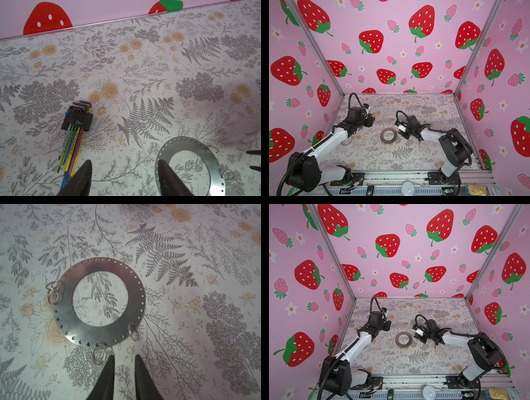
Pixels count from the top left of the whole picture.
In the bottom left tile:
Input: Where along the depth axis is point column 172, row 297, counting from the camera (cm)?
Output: 18.0
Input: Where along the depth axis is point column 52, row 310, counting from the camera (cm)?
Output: 15.4
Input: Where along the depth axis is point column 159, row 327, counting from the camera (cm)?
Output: 16.3
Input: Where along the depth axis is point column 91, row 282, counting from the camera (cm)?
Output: 17.5
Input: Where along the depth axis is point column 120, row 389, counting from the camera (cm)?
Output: 13.5
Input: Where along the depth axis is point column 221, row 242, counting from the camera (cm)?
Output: 22.9
